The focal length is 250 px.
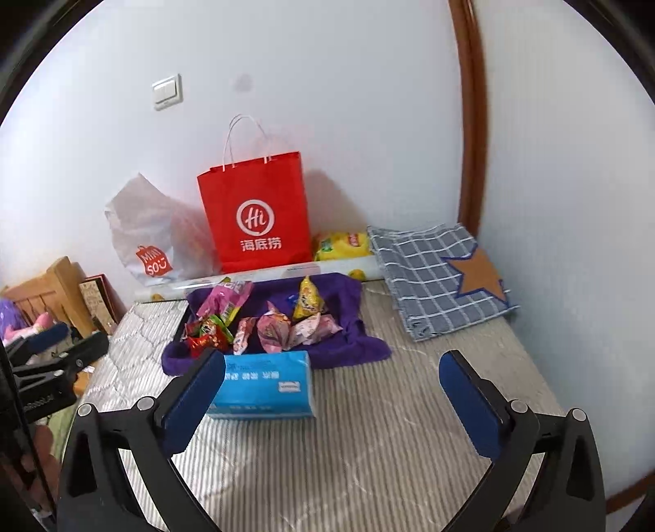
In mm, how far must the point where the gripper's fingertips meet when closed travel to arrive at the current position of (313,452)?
232

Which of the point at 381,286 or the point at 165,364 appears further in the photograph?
the point at 381,286

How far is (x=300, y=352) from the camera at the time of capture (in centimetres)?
34.0

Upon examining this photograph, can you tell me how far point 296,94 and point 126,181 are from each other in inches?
21.30

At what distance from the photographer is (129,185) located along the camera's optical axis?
37.8 cm

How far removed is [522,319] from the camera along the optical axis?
1.593ft

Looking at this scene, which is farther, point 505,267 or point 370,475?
point 505,267

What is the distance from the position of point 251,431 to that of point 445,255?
0.529 meters

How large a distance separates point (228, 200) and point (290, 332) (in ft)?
1.008

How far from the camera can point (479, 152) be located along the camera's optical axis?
53.9 centimetres

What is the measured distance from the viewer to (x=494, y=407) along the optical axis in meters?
0.064

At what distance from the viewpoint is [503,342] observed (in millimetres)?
383

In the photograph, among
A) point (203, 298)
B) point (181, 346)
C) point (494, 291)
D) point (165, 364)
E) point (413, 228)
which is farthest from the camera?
point (413, 228)

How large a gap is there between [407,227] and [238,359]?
1.904 ft

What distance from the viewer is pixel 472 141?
0.535m

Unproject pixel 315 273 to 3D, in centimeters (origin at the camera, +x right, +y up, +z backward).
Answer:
(-3.6, 1.1, -53.5)

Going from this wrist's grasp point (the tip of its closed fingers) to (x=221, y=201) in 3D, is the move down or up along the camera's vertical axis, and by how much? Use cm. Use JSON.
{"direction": "up", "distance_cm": 20.4}

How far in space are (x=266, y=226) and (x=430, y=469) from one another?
0.534 metres

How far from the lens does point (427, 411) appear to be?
30.2cm

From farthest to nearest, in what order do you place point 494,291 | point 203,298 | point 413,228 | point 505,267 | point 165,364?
1. point 413,228
2. point 505,267
3. point 203,298
4. point 494,291
5. point 165,364

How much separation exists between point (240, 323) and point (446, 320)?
1.218 ft

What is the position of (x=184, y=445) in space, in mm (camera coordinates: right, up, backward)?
(-52, -58, -63)

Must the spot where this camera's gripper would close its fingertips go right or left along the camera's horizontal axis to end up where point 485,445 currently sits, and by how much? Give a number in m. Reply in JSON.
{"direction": "right", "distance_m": 0.051}

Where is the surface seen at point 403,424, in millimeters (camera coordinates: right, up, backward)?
(96, -197, -291)

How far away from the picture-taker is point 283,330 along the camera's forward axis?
1.268 ft

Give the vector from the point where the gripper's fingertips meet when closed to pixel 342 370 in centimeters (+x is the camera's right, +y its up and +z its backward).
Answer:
(1.4, -10.7, -24.9)

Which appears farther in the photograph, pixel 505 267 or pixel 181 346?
pixel 505 267
